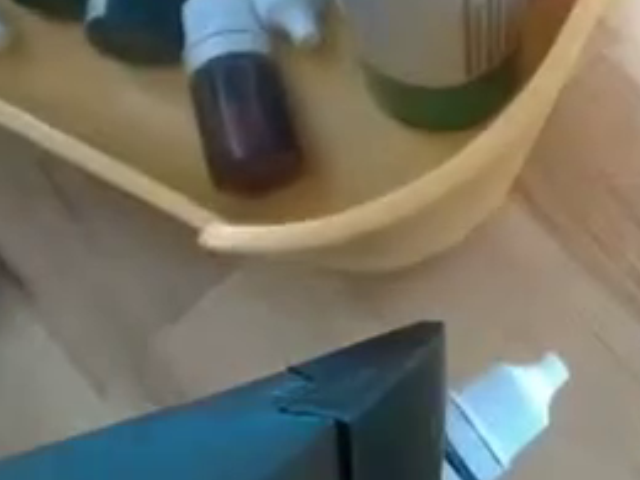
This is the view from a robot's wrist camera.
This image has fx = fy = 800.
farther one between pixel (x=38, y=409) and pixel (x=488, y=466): pixel (x=38, y=409)
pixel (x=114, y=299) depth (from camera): 6.9 inches
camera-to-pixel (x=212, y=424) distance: 2.5 inches
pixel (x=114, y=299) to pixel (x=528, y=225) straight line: 3.4 inches
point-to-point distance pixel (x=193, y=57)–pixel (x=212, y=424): 4.5 inches
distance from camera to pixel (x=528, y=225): 6.3 inches
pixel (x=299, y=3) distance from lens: 6.5 inches
